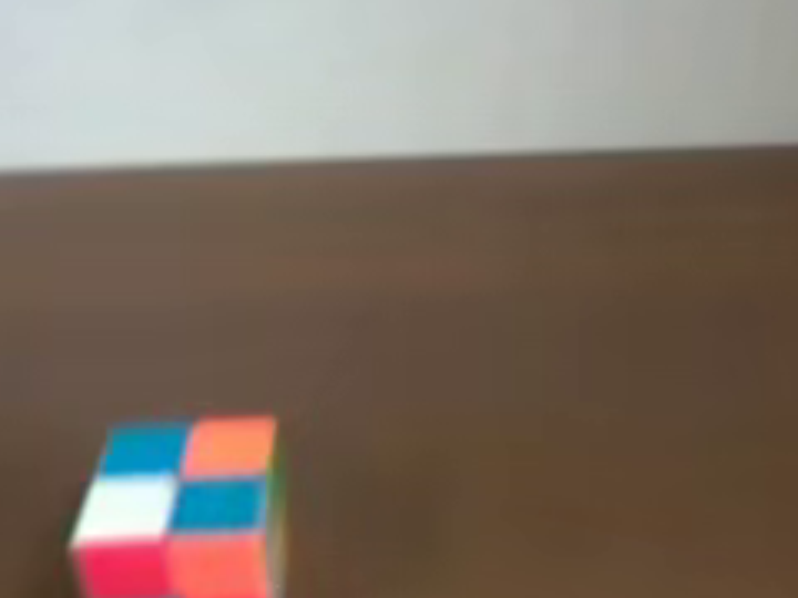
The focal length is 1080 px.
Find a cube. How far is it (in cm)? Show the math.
Location: (181, 533)
Edge pixels: (71, 551), (280, 537)
Size in the image = √((280 − 71)² + (551 − 537)²) = 209 px
Physical size ≈ 5.5 cm
Depth = focal length × physical size ÷ size in the image = 1080 × 5.5 ÷ 209 = 28.4 cm
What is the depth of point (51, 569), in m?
0.34
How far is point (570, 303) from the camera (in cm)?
48.2
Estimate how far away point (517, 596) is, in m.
0.33
